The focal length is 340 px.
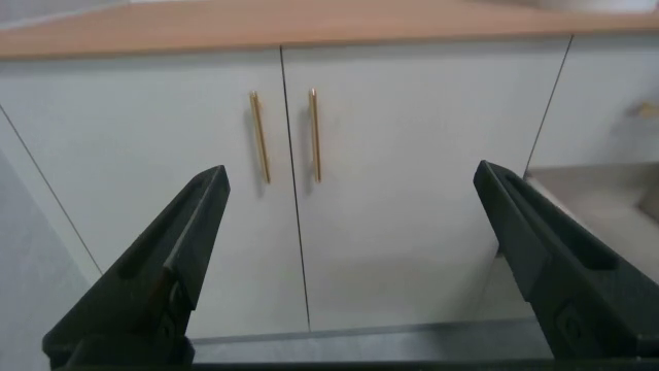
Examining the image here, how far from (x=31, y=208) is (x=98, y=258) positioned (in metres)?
0.135

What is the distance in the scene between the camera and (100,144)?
49.4 cm

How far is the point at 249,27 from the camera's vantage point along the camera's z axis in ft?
1.413

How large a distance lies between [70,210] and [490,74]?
0.693 metres

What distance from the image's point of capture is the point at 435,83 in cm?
48.0

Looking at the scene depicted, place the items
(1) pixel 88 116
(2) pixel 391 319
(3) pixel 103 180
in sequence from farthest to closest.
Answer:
(2) pixel 391 319, (3) pixel 103 180, (1) pixel 88 116

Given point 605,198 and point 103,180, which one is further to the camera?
point 605,198

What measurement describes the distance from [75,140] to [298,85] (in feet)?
1.097

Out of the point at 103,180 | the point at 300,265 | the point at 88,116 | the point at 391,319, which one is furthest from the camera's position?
the point at 391,319

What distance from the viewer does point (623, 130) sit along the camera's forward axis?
0.558 metres

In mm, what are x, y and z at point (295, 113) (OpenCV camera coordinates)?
(-46, -111, 488)

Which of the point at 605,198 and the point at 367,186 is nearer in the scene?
the point at 367,186

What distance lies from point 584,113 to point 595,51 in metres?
0.099

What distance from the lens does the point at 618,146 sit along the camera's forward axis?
1.895 ft

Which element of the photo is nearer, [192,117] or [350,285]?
[192,117]

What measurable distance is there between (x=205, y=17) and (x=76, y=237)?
43.9cm

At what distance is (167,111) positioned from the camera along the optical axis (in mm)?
472

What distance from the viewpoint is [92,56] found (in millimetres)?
425

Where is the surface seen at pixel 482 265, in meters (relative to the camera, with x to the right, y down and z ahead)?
(0.331, 0.158, 0.712)

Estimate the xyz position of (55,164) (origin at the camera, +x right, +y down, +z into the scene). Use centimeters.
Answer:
(-41.1, -4.0, 50.7)

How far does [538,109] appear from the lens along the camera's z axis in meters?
0.519

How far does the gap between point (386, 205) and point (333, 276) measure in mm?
203

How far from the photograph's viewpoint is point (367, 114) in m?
0.499
